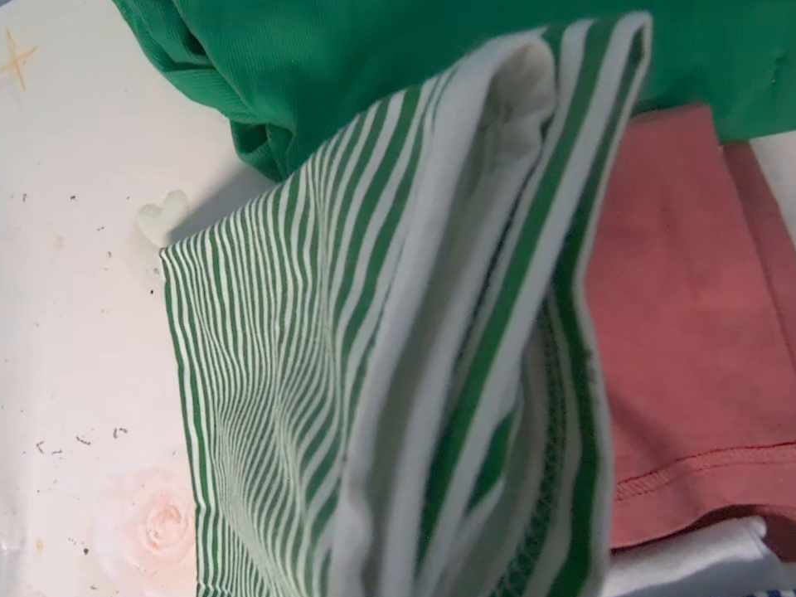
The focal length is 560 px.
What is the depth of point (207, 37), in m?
0.272
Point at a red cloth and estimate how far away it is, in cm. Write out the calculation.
Location: (732, 427)
Edges: (699, 105), (739, 514)
Apparent span = sqrt((739 - 699)**2 + (514 - 105)**2) = 411 px
Actual span ~ 15.3 cm
Distance = focal length * actual span / apparent span = 560 * 15.3 / 411 = 20.8 cm
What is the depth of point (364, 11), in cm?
25.9
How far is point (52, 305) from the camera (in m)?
0.328
